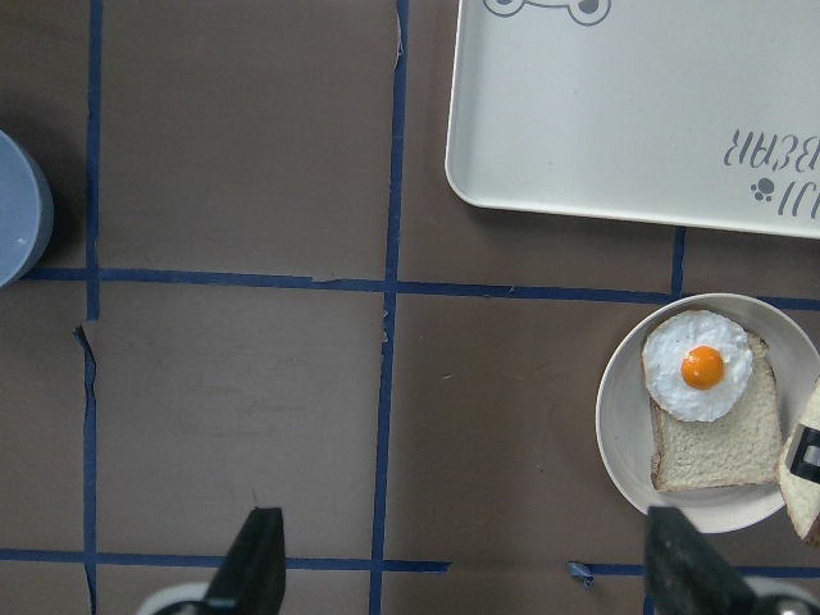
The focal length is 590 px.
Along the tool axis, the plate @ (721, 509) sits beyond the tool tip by thirty-three centimetres.
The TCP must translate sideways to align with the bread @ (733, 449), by twenty-six centimetres right.
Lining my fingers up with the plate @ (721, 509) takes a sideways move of twenty-five centimetres right.
